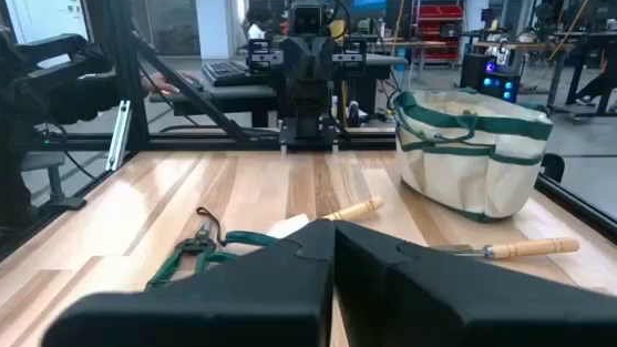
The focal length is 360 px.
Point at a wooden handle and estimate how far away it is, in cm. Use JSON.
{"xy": [543, 247], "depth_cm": 39.8}
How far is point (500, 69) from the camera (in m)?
4.042
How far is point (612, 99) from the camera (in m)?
4.100
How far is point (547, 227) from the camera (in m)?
0.467
